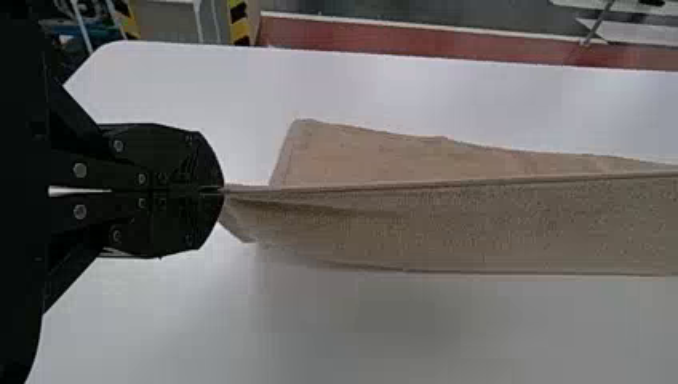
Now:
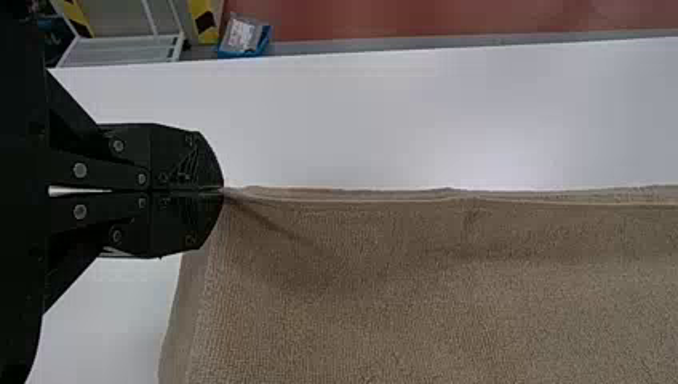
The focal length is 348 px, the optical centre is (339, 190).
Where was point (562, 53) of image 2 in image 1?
[548, 70]
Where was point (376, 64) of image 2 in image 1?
[412, 63]
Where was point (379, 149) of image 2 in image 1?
[415, 112]
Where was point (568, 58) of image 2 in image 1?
[552, 73]
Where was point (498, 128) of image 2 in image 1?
[498, 109]
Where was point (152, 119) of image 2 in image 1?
[255, 79]
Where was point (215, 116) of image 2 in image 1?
[299, 81]
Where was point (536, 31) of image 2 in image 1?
hidden
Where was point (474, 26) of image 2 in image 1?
hidden
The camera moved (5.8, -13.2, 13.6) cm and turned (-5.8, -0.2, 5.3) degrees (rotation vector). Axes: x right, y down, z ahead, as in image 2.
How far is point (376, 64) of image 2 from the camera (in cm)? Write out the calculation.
Match in image 1: (412, 63)
Lens distortion: small
With the camera's turn undone = (412, 63) rotated by (5.8, 0.2, -5.3) degrees = (402, 15)
Shift in y = 15 − 64 = -49 px
Pixels from centre = 15 − 190 = -175 px
Depth = (focal length × move down − pixels from centre × move ahead) ÷ shift = (348 × (-13.2) − (-175) × 13.6) ÷ (-49) = (-4593.6 − (-2380)) ÷ (-49) = -2213.6 ÷ (-49) = 45.2 cm
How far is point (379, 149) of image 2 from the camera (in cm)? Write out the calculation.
Match in image 1: (415, 112)
Lens distortion: small
With the camera's turn undone = (415, 112) rotated by (5.8, 0.2, -5.3) degrees = (409, 67)
Shift in y = 67 − 149 = -82 px
Pixels from centre = 67 − 190 = -123 px
Depth = (focal length × move down − pixels from centre × move ahead) ÷ shift = (348 × (-13.2) − (-123) × 13.6) ÷ (-82) = (-4593.6 − (-1672.8)) ÷ (-82) = -2920.8 ÷ (-82) = 35.6 cm
